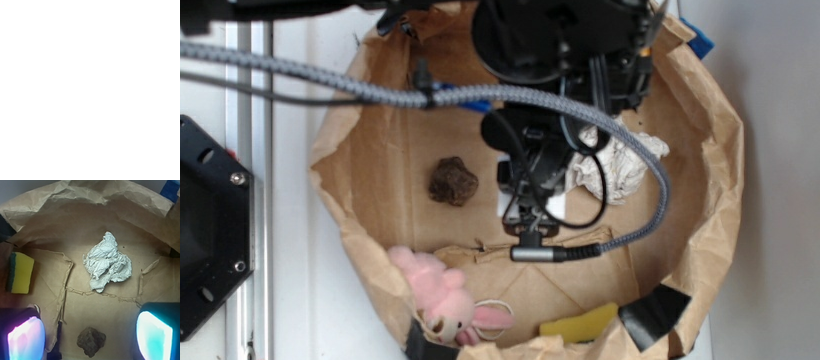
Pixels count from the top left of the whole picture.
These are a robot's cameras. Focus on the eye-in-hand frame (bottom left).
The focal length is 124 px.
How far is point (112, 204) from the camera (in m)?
0.125
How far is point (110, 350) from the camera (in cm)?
16.4
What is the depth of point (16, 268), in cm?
15.7
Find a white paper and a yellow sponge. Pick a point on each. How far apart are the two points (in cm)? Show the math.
White paper: pixel (107, 263), depth ≈ 14.6 cm
Yellow sponge: pixel (20, 273), depth ≈ 16.2 cm
Offset in the image plane ≈ 11.3 cm
Depth offset = 16.2 - 14.6 = 1.6 cm
Total distance = sqrt(offset in the image plane^2 + depth offset^2) = sqrt(11.3^2 + 1.6^2) = 11.4 cm
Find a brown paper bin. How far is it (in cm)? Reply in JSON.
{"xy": [82, 202], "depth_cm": 11.4}
